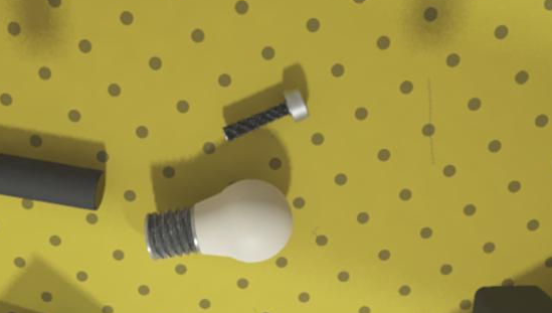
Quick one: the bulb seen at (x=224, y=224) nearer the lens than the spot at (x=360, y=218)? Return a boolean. true
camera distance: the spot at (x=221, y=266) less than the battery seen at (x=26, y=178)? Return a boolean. false
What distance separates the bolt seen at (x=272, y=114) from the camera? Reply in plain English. The bolt seen at (x=272, y=114) appears at a camera distance of 16.3 centimetres.
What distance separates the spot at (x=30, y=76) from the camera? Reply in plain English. The camera is separated from the spot at (x=30, y=76) by 16.2 centimetres.
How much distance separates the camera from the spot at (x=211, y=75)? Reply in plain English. The spot at (x=211, y=75) has a depth from the camera of 16.6 centimetres.
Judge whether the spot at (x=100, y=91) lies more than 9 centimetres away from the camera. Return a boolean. true
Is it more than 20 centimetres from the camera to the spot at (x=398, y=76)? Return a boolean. false
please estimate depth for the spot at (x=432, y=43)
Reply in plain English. The picture puts the spot at (x=432, y=43) at a depth of 17.0 centimetres.
